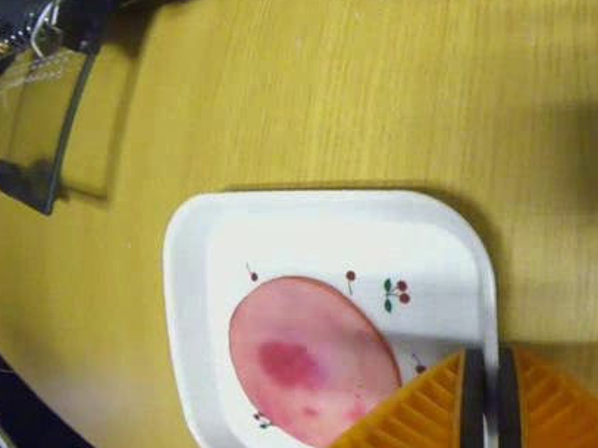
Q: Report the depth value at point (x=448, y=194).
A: The z-distance from the camera to point (x=448, y=194) is 15.6 cm.
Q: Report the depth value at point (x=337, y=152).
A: The z-distance from the camera to point (x=337, y=152) is 18.4 cm.
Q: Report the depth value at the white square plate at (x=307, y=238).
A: The z-distance from the camera to the white square plate at (x=307, y=238) is 18.7 cm.
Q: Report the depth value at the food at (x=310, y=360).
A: The z-distance from the camera to the food at (x=310, y=360) is 18.4 cm.
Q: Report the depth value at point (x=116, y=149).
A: The z-distance from the camera to point (x=116, y=149) is 29.3 cm.
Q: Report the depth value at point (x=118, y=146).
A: The z-distance from the camera to point (x=118, y=146) is 29.2 cm.
